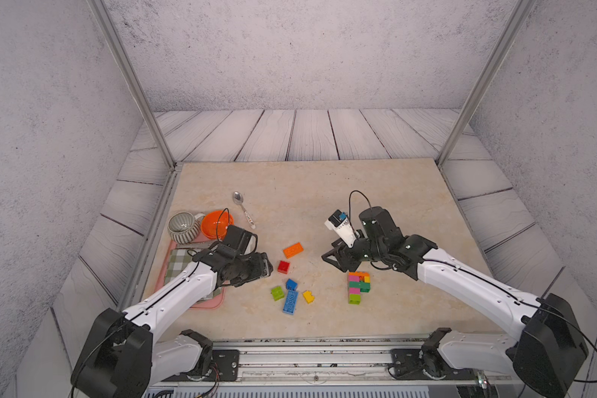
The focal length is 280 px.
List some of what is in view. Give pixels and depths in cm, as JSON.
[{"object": "orange long lego brick", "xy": [296, 248], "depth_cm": 96.8}, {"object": "long blue lego brick", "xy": [291, 298], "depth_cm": 84.7}, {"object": "metal spoon", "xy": [237, 196], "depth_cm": 109.5}, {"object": "lime lego brick", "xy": [278, 293], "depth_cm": 85.9}, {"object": "yellow lego brick", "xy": [309, 298], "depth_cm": 85.6}, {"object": "red lego brick", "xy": [283, 266], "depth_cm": 91.3}]
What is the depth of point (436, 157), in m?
1.254
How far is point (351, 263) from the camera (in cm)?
70.1
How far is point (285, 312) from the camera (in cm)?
82.9
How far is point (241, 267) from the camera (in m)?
0.715
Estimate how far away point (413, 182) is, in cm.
117.3
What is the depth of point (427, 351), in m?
0.670
